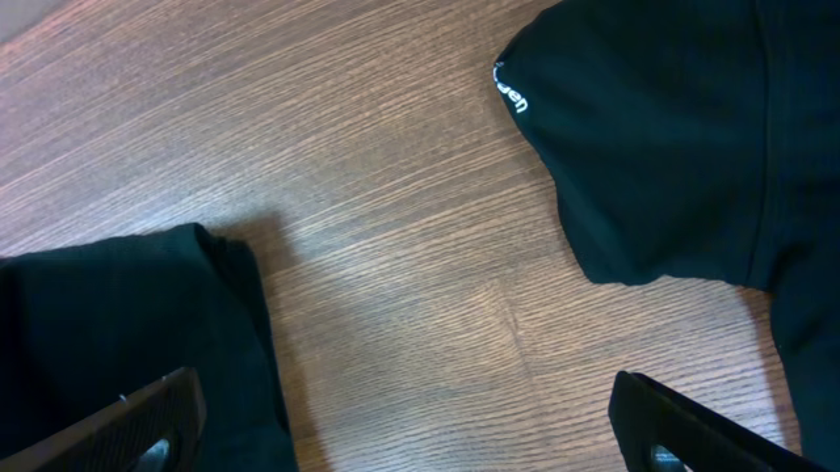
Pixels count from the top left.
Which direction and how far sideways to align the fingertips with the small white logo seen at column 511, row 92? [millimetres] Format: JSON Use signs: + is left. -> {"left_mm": -46}
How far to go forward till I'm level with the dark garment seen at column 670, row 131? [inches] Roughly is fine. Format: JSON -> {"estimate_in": 5}
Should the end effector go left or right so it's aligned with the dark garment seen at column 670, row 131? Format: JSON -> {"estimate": "right"}
